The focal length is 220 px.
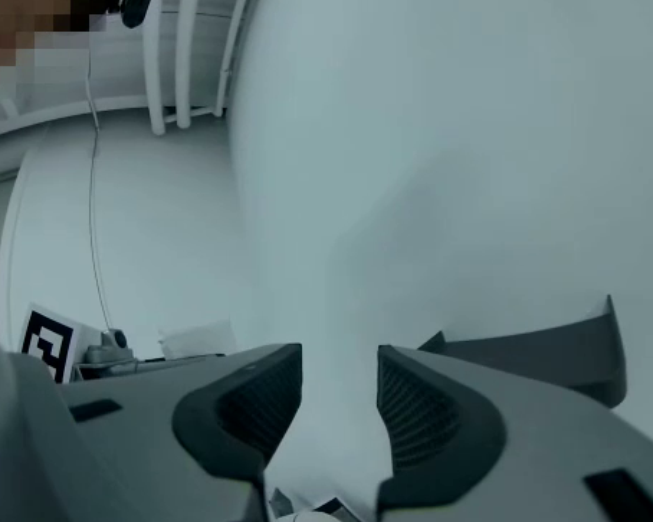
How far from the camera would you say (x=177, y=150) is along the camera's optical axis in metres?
1.192

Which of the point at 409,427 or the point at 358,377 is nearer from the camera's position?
the point at 409,427

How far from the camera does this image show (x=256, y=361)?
0.301 ft

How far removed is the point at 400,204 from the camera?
0.256 meters

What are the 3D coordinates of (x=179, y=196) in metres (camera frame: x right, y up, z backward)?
(-0.870, 0.360, -1.115)

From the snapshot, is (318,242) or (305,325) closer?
(318,242)

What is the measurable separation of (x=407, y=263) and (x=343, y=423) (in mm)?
546

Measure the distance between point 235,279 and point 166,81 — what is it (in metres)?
1.414

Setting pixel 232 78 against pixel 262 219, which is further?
pixel 232 78

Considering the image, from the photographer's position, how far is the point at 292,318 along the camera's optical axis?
0.707 meters

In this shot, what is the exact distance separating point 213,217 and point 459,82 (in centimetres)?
128.2

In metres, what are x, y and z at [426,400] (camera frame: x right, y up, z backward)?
(0.035, -0.052, -0.069)

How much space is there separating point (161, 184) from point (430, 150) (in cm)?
145.0

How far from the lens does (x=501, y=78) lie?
116 millimetres

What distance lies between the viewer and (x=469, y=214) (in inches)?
7.24

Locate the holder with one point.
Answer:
(548, 354)

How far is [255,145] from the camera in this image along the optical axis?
30.06 inches

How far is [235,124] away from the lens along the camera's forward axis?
42.89 inches
